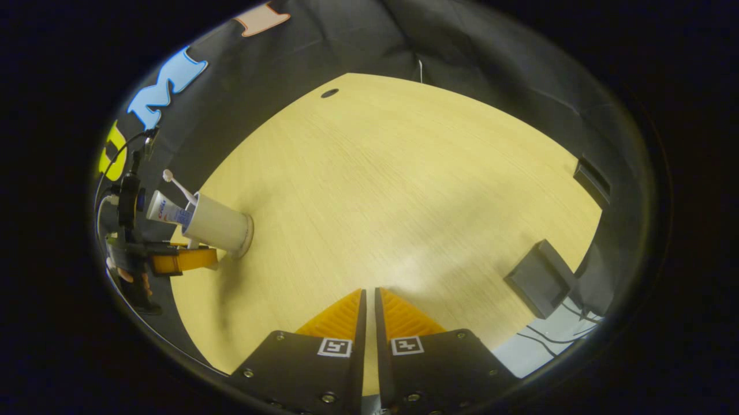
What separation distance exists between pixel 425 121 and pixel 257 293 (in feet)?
1.360

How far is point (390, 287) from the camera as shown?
0.582ft

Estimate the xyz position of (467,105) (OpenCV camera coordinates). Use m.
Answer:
(0.184, -0.228, 0.263)

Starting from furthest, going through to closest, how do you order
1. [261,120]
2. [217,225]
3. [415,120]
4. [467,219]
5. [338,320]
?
1. [261,120]
2. [415,120]
3. [217,225]
4. [467,219]
5. [338,320]

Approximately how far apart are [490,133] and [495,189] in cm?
12.1

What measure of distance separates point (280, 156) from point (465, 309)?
439 mm

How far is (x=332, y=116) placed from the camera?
0.369m

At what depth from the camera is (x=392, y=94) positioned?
343mm

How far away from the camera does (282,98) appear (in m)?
0.463

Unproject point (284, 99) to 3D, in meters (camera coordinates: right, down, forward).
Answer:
(-0.290, -0.435, 0.474)

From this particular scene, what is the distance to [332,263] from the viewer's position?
0.710 feet

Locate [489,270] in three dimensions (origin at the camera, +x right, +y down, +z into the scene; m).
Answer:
(0.120, 0.067, 0.153)

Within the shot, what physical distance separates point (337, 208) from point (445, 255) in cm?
15.4

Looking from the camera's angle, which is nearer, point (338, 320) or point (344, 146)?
point (338, 320)

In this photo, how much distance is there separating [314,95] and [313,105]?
0.088m

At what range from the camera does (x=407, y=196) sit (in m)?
0.220

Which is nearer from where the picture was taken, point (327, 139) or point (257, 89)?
point (327, 139)

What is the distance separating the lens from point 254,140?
462 mm

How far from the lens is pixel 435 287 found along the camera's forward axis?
16.4 centimetres

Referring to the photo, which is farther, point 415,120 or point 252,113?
point 252,113

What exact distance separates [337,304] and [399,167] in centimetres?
20.3

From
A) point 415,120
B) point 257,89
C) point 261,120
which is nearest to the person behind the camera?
point 415,120

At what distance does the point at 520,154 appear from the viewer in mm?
192
